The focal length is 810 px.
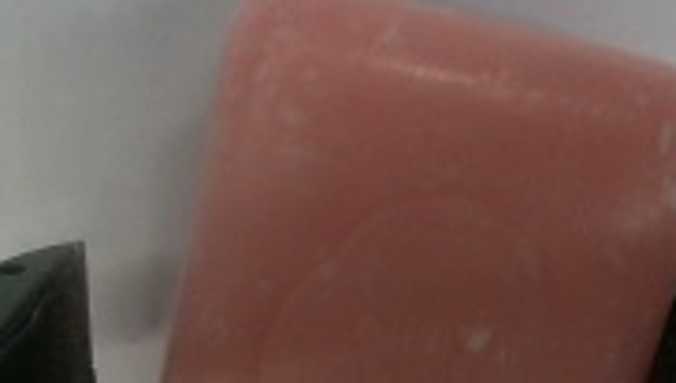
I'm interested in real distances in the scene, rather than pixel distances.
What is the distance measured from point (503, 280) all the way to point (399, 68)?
2.4 cm

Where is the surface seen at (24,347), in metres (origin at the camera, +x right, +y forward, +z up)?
(-0.030, 0.073, -0.015)

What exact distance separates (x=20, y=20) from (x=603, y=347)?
83 mm

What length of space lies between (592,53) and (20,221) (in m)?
0.08

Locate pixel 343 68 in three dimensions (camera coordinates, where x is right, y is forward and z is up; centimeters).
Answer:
(0.0, 8.1, 1.2)

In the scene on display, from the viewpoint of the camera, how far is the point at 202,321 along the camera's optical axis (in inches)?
3.33

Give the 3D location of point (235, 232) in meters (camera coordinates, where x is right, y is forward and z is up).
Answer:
(-0.011, 0.083, -0.004)

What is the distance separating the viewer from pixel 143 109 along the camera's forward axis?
0.11 meters

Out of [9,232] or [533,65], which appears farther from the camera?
[9,232]

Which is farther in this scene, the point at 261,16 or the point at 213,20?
the point at 213,20

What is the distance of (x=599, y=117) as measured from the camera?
8.3 centimetres

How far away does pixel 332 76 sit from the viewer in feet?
0.27

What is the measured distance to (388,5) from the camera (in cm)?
8.4

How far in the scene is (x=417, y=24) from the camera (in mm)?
83

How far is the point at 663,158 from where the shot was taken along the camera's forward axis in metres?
0.08

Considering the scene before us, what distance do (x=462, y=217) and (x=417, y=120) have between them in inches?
0.42

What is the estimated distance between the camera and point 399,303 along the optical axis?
0.08m

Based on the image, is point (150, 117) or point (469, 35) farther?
point (150, 117)

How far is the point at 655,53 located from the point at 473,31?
4.1 cm

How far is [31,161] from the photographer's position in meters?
0.11
